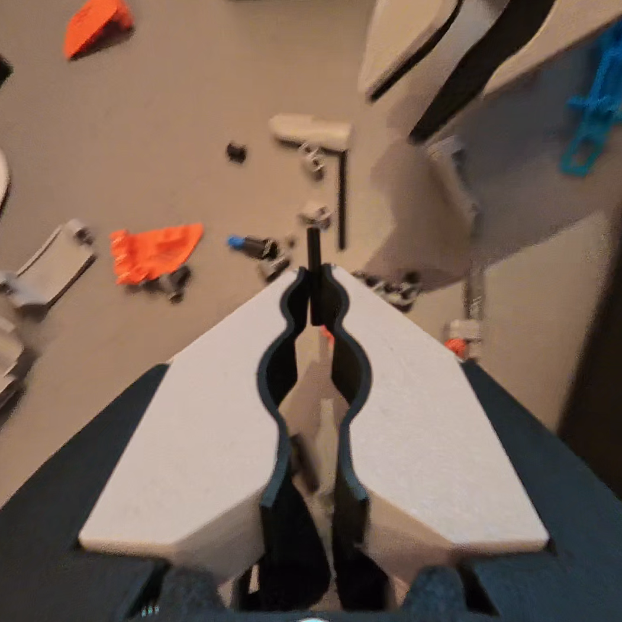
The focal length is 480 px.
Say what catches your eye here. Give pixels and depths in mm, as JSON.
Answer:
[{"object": "short black pin", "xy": [313, 248], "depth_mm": 154}, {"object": "table", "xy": [118, 135], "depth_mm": 249}, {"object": "orange panel", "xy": [156, 255], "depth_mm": 226}]

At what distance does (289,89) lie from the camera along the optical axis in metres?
0.246

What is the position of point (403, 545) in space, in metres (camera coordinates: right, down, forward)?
(0.013, 0.033, 0.066)

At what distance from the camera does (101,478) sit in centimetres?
7.2

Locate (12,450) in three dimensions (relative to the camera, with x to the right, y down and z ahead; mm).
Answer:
(-130, 62, 208)

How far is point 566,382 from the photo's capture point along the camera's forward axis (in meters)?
0.193

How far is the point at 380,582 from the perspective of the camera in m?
0.180

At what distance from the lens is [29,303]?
0.227 m

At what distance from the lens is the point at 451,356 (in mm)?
96

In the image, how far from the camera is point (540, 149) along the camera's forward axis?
223mm

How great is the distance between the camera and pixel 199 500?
0.224 ft

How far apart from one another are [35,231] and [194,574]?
22.8 cm
